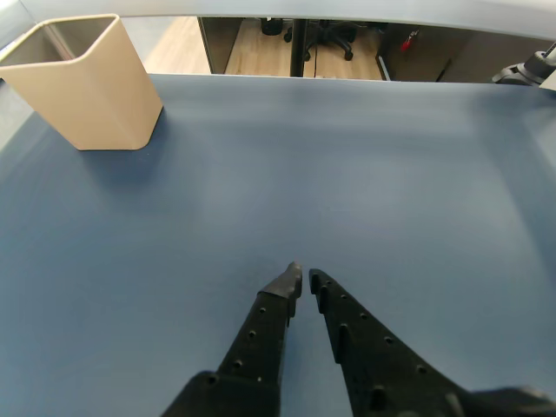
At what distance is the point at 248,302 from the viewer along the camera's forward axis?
0.178 m

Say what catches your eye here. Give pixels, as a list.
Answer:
- box [88, 88]
